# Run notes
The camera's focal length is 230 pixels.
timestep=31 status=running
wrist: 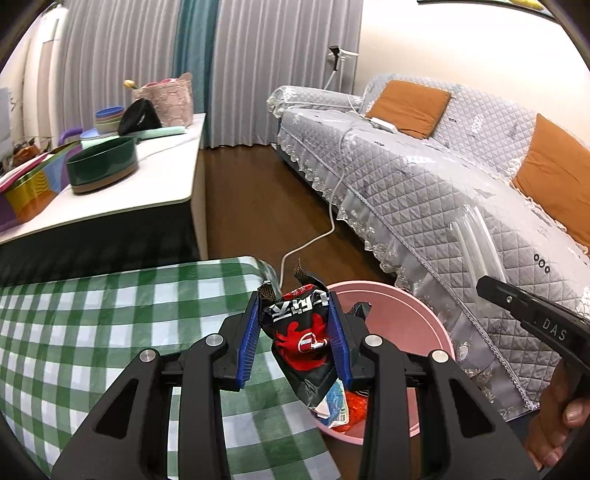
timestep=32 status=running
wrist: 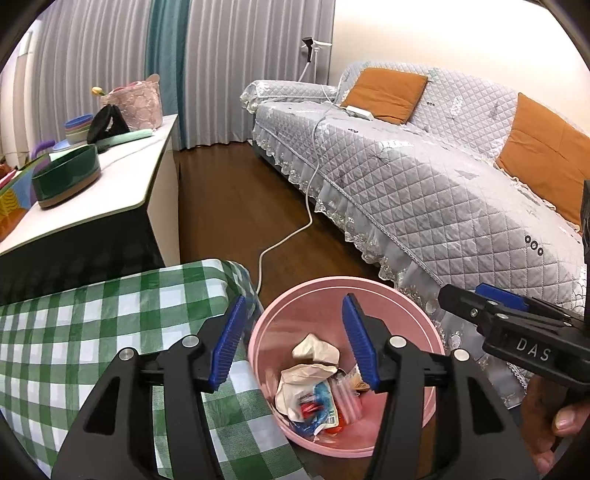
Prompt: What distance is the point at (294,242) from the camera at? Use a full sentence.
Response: The point at (294,242) lies at roughly 844 millimetres from the camera.

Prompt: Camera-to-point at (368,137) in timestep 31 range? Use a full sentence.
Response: The point at (368,137) in timestep 31 has a depth from the camera of 728 millimetres.

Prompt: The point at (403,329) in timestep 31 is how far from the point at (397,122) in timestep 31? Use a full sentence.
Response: The direct distance between the point at (397,122) in timestep 31 and the point at (403,329) in timestep 31 works out to 1171 millimetres.

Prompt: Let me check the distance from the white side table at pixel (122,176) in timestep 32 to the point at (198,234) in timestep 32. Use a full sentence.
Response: distance from the white side table at pixel (122,176) in timestep 32 to the point at (198,234) in timestep 32 is roughly 599 millimetres

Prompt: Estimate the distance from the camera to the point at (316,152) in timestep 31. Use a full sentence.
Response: The distance between the camera and the point at (316,152) in timestep 31 comes out to 1030 millimetres.

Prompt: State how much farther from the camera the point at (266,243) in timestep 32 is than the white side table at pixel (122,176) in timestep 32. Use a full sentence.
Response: The depth offset of the point at (266,243) in timestep 32 relative to the white side table at pixel (122,176) in timestep 32 is 567 millimetres.

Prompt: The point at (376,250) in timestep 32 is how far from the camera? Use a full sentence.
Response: Measured from the camera, the point at (376,250) in timestep 32 is 627 millimetres away.

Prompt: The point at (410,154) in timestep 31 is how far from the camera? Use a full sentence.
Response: The camera is separated from the point at (410,154) in timestep 31 by 573 millimetres.

